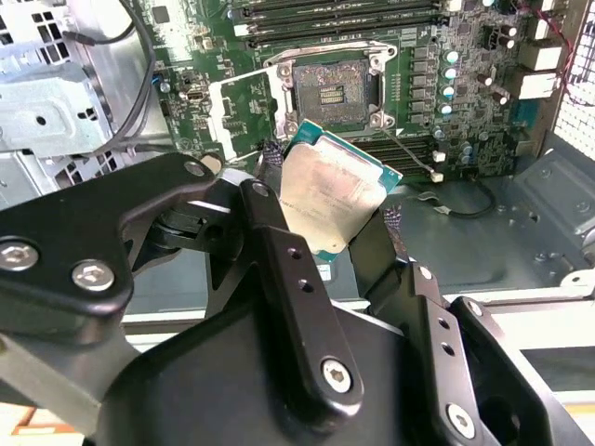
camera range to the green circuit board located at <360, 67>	0.283 m.
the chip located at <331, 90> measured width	0.058 m.
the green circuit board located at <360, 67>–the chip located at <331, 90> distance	0.028 m.
